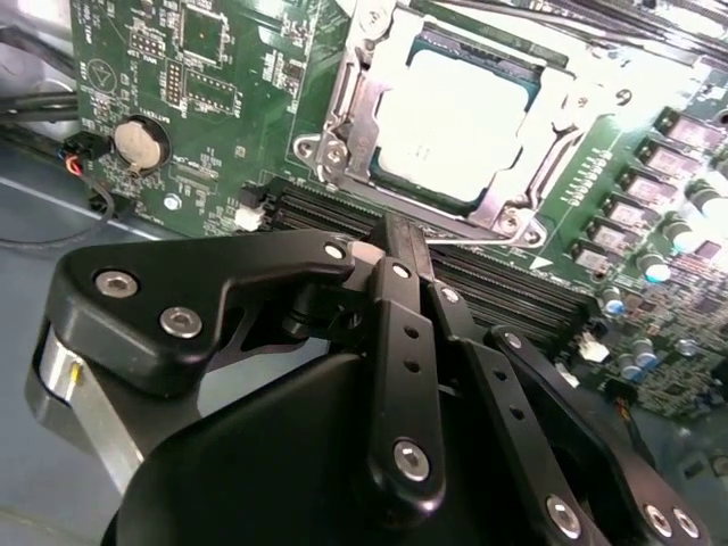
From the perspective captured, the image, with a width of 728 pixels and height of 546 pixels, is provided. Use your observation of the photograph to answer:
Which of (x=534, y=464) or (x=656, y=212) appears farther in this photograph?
(x=656, y=212)

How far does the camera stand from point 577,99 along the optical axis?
142 mm

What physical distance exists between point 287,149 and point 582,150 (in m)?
0.108

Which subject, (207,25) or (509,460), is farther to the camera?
(207,25)

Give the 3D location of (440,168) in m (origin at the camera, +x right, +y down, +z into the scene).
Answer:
(0.028, -0.036, 0.161)

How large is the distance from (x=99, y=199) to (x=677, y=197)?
0.772 ft

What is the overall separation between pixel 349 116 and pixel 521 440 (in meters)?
0.120

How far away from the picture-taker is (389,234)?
0.474 feet

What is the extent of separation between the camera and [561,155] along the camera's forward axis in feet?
0.502

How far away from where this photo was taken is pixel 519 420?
0.280ft

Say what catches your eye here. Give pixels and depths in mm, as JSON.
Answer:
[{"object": "cpu", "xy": [455, 120], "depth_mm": 150}]

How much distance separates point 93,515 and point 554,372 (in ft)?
0.418

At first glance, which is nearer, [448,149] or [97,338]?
[97,338]

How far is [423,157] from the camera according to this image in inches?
6.28

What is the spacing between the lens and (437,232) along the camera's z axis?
18.4 centimetres

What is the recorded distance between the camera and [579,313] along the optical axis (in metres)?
0.184

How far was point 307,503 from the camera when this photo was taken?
0.060 meters

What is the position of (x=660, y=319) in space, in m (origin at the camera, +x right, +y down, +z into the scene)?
(0.124, 0.021, 0.186)
